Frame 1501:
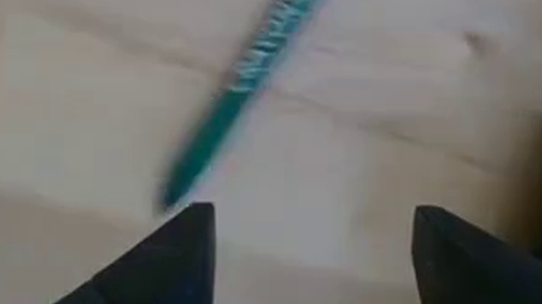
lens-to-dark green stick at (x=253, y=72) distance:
6 inches
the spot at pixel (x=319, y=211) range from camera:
7 inches
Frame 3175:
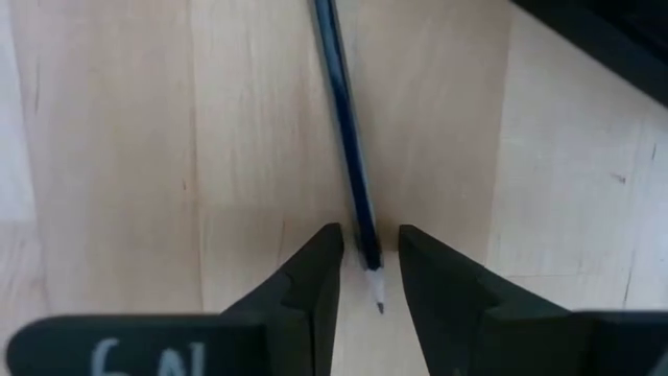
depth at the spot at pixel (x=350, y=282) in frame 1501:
7 inches
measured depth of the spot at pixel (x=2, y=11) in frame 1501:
6 inches
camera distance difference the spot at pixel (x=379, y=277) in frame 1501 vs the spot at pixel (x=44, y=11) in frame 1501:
2 inches
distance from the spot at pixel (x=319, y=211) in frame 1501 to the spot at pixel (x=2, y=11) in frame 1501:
4 inches
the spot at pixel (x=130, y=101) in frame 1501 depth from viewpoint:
6 inches
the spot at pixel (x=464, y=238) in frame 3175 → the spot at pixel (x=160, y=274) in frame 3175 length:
3 inches
